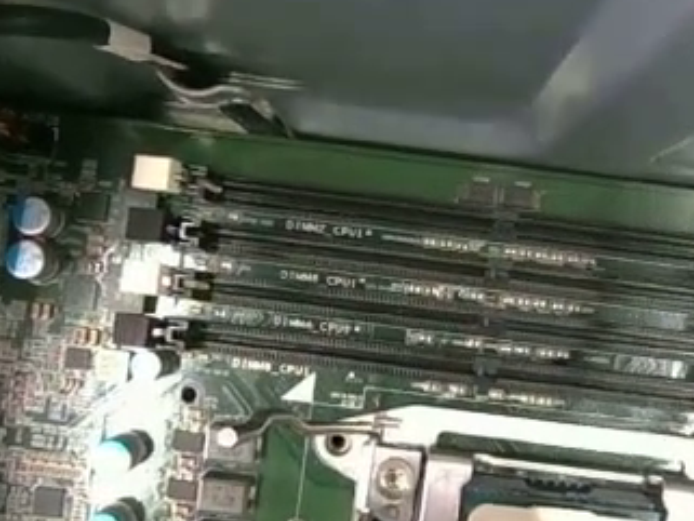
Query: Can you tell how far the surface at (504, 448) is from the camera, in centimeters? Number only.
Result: 17.7
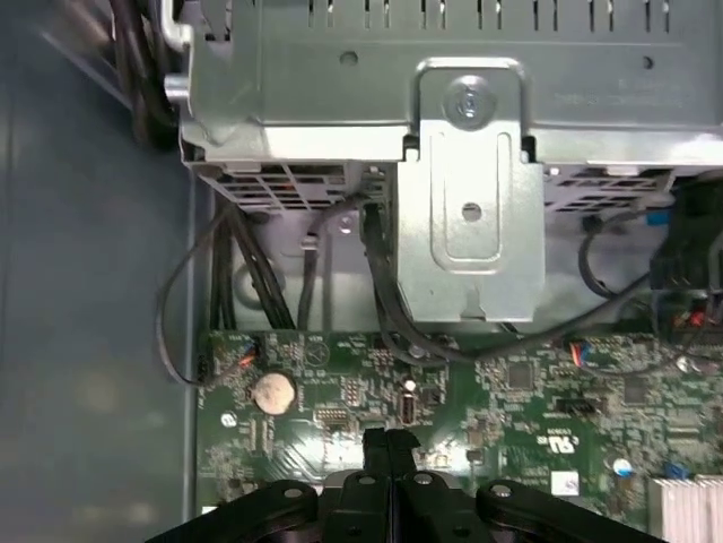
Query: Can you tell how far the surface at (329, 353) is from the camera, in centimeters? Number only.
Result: 22.6
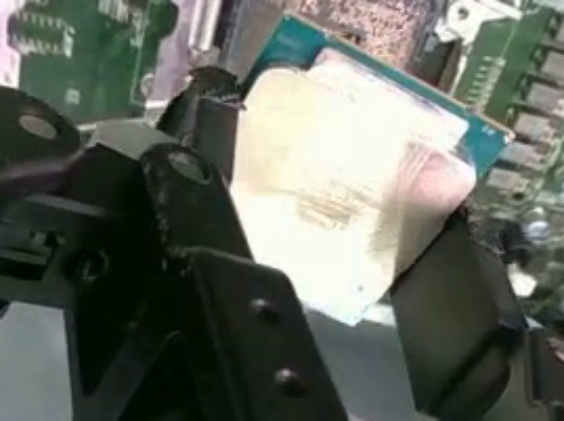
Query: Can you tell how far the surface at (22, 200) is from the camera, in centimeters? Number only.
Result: 9.6
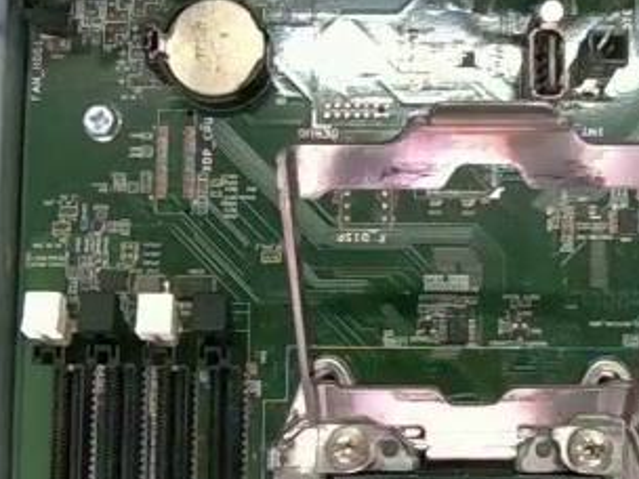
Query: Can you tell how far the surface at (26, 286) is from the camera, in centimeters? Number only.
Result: 17.5
